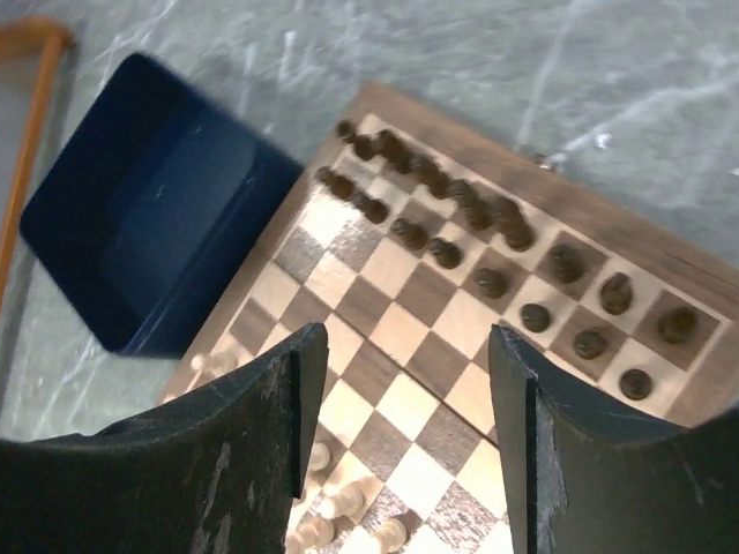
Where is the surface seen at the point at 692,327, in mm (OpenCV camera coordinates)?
(157, 25, 227)

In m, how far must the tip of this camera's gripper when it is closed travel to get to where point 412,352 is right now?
0.150

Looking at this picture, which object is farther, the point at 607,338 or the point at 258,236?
the point at 258,236

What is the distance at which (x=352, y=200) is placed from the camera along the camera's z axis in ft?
1.008

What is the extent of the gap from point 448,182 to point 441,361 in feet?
0.353

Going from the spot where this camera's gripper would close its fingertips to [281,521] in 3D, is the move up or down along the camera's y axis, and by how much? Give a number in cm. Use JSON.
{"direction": "down", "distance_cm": 3.4}

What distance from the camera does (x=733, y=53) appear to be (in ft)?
0.873

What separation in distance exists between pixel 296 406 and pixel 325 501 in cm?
19.6

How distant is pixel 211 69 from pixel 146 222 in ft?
0.485

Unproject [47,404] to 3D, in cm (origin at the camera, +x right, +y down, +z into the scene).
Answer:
(-28.2, 11.3, 47.5)

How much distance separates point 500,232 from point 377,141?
9.0cm

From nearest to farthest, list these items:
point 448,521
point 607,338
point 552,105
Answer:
point 607,338, point 448,521, point 552,105

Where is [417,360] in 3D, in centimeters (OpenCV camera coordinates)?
(2.9, 4.9, 29.4)

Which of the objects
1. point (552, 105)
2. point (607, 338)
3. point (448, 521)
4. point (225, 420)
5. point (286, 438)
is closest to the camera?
point (225, 420)

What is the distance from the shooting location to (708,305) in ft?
0.751

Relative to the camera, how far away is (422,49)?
36.5 cm

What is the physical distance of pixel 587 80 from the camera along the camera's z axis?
0.996 ft

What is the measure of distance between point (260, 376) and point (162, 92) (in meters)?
0.431

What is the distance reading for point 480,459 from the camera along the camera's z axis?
266mm

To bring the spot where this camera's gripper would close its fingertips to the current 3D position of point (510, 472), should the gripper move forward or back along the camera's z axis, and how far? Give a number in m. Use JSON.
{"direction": "back", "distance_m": 0.039}

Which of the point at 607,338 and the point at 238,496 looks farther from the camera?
the point at 607,338

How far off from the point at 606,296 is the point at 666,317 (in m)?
0.033

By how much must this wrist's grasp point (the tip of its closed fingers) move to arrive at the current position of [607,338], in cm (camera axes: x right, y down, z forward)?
(11.2, 1.4, 9.9)

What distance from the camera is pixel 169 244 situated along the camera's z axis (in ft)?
1.452

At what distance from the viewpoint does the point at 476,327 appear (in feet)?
0.923

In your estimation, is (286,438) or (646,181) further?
(646,181)

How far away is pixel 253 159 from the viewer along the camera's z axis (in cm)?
33.9
